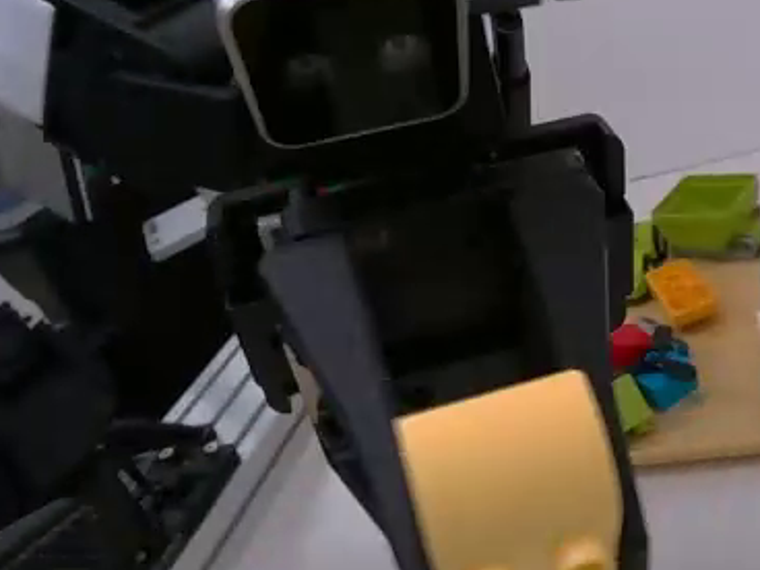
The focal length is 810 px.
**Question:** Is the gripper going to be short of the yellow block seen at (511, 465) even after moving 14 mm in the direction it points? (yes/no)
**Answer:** yes

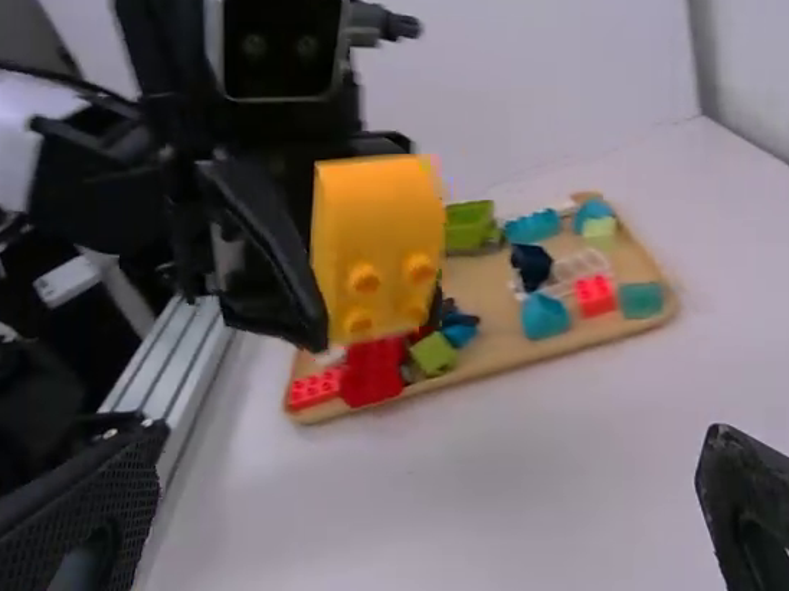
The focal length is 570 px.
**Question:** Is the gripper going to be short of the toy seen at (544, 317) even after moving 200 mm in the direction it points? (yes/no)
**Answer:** yes

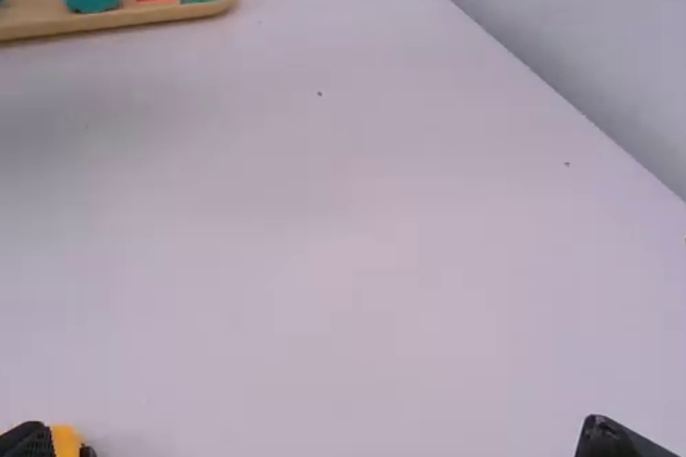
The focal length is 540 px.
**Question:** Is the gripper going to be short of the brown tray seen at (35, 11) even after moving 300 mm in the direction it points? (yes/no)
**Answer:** yes

